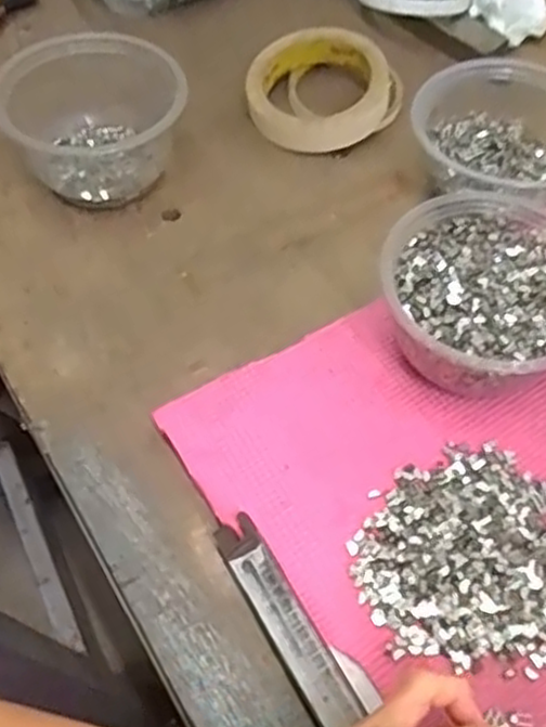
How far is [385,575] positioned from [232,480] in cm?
9.1

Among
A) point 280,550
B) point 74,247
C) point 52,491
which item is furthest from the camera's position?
point 52,491

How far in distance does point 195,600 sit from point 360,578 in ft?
0.27

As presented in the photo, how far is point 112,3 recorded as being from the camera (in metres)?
0.65

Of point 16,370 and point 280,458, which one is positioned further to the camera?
point 16,370

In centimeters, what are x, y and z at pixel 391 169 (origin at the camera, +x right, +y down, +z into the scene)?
(8.1, -13.2, 54.5)

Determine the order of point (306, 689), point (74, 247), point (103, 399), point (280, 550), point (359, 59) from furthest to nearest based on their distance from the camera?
point (359, 59) → point (74, 247) → point (103, 399) → point (280, 550) → point (306, 689)

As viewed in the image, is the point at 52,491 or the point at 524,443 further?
the point at 52,491

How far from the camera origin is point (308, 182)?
1.775 ft

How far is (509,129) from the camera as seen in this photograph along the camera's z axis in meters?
0.53

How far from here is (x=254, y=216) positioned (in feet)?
1.71

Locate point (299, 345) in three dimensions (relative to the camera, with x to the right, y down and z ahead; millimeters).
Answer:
(15, -10, 455)

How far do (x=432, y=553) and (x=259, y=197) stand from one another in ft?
0.88

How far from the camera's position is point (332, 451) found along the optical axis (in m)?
0.42

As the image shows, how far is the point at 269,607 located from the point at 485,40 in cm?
45.9

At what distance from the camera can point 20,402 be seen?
1.457 feet

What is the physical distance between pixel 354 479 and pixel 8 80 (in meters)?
0.33

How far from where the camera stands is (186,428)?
421mm

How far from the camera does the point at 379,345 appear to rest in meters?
0.46

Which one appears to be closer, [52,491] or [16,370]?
[16,370]

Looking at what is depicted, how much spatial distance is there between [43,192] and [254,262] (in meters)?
0.15

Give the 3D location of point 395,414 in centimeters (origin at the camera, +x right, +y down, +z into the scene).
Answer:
(6.7, 2.8, 42.9)

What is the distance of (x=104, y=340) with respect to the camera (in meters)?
0.47
